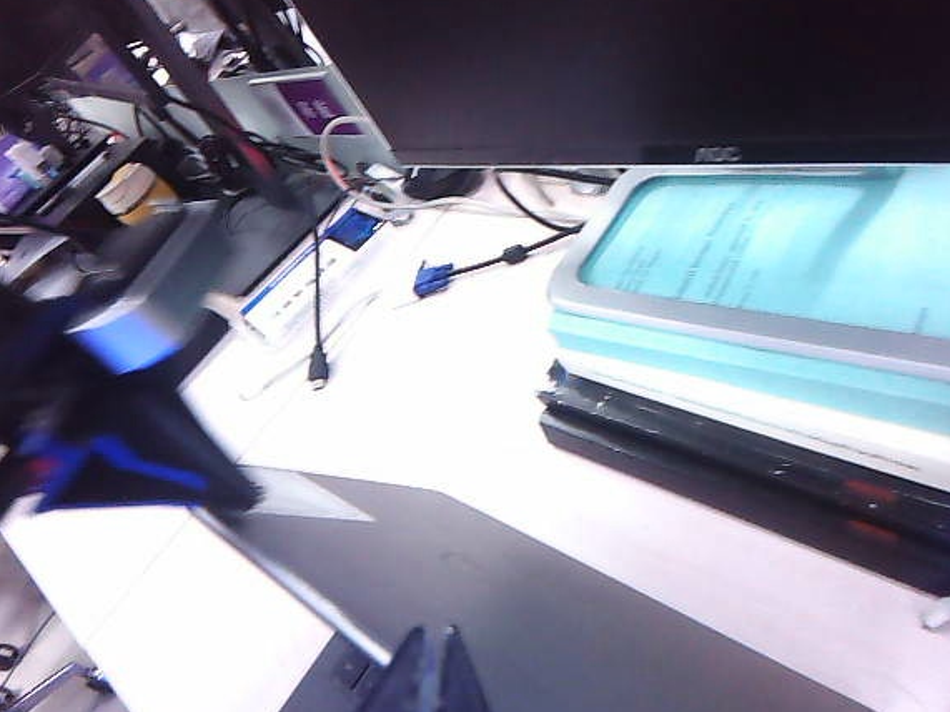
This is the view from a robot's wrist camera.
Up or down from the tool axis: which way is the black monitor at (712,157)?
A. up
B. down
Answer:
B. down
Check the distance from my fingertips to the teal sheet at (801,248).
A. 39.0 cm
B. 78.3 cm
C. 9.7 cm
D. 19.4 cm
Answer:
A. 39.0 cm
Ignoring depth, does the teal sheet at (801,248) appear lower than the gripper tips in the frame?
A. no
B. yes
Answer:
A. no
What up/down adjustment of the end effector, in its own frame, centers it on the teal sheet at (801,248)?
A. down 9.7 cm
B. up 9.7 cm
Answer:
A. down 9.7 cm
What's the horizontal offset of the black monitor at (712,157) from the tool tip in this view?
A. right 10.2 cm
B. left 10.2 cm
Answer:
A. right 10.2 cm
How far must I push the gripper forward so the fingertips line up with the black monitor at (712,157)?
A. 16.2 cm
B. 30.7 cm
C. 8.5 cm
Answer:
B. 30.7 cm
